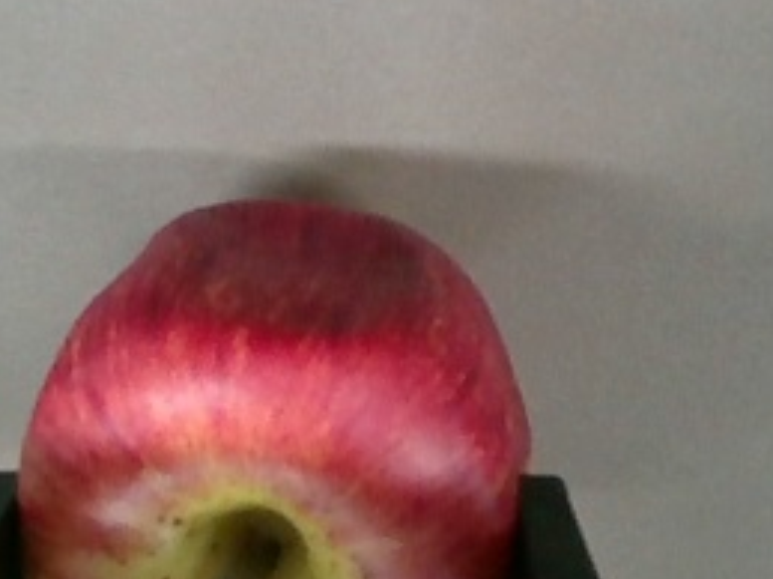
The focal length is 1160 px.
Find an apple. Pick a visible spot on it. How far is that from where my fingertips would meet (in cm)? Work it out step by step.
Where the fingertips would meet: pixel (268, 566), depth: about 16.4 cm
Apple: pixel (276, 458), depth: about 13.5 cm
Ahead = object depth - fingertip depth = 13.5 - 16.4 = -2.9 cm
Right of the fingertips: about 0.3 cm
Down from the fingertips: about -2.4 cm
Distance = sqrt(ahead^2 + right^2 + down^2) = sqrt((-2.9)^2 + 0.3^2 + (-2.4)^2) = 3.8 cm
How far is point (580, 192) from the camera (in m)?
0.20
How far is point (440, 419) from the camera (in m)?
0.14
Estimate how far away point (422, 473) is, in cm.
13.7
